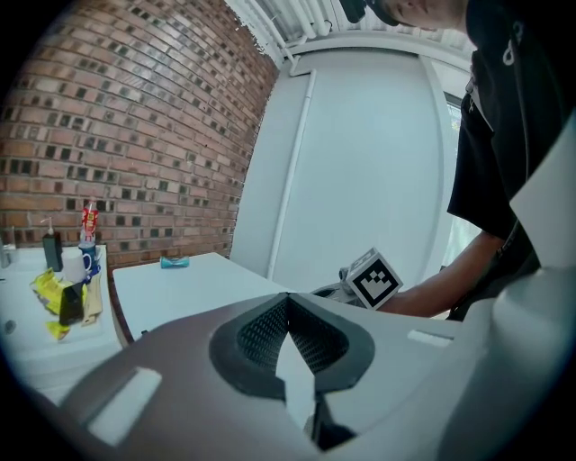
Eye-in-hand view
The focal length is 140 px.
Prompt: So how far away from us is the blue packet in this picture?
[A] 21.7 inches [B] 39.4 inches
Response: A

